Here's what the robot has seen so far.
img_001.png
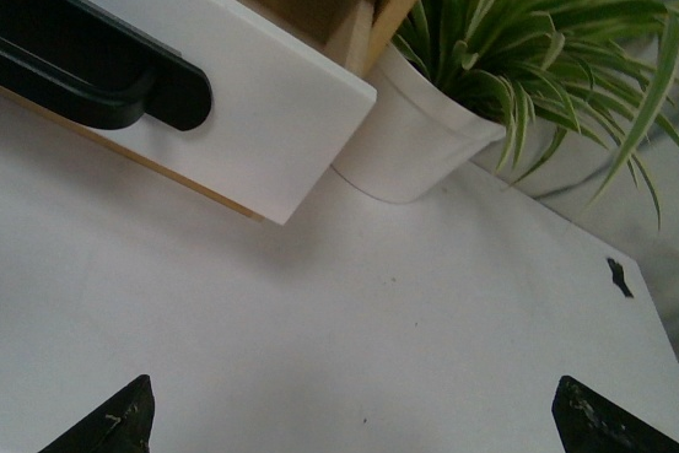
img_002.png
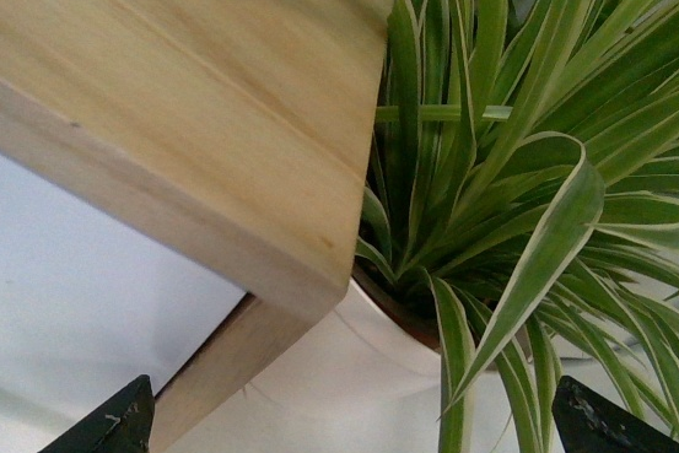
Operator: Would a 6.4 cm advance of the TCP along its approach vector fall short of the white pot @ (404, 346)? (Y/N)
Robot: Y
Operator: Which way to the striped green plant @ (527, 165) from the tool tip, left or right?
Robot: right
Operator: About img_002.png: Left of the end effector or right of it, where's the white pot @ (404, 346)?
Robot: right
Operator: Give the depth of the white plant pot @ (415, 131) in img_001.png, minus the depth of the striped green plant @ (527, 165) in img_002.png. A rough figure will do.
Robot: 22 cm
